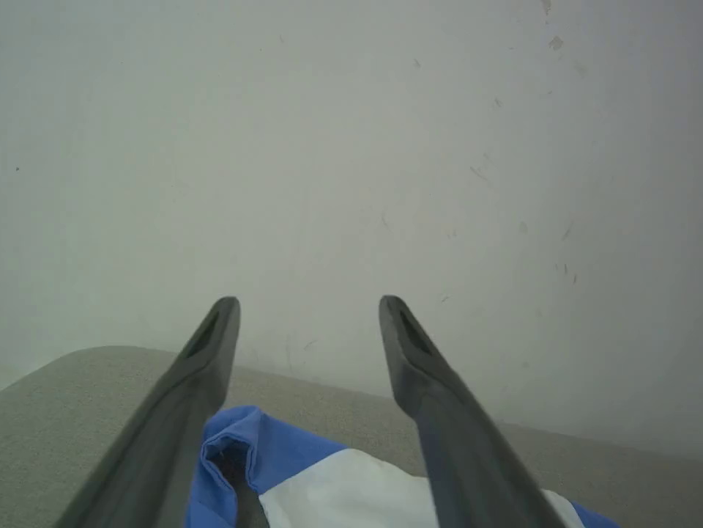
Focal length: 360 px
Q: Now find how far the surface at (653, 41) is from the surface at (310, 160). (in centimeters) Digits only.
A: 48.7
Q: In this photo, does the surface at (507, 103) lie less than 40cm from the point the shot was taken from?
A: no
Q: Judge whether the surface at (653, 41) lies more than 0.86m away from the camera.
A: no
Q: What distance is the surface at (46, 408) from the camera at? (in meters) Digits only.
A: 0.343
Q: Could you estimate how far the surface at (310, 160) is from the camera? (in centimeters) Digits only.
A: 53.6
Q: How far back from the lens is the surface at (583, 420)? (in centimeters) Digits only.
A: 61.6
